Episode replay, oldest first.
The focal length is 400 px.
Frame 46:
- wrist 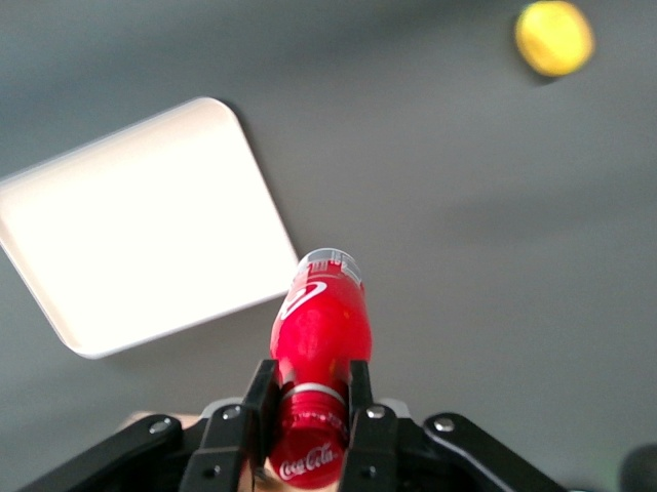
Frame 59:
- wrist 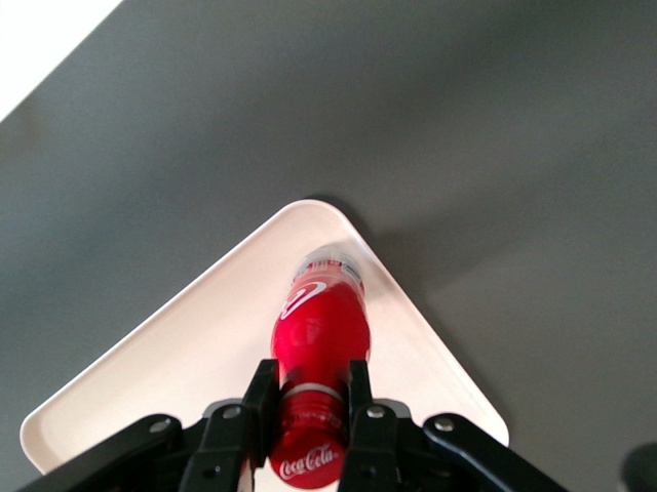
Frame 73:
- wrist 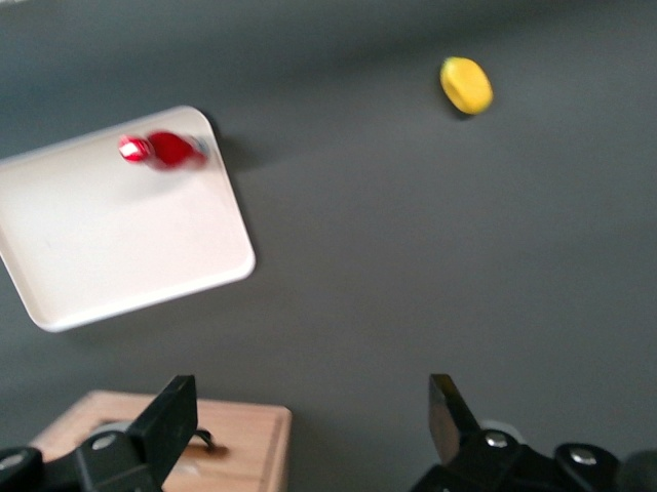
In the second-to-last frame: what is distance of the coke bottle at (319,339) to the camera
~0.151 m
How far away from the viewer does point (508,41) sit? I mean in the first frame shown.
~0.416 m
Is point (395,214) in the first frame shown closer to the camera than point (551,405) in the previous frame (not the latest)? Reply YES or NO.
NO
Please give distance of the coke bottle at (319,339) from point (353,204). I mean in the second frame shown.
~0.141 m
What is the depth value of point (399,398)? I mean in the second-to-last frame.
~0.298 m
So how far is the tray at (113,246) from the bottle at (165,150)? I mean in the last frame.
~0.214 m
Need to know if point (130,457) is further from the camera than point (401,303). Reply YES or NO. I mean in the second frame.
NO
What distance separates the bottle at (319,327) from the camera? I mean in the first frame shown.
~0.154 m
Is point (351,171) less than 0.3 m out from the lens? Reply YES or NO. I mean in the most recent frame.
NO
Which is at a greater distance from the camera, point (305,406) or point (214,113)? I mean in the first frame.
Point (214,113)
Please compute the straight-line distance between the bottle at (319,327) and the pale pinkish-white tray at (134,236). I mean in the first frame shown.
~0.421 m
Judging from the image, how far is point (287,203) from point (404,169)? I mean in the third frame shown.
~0.177 m
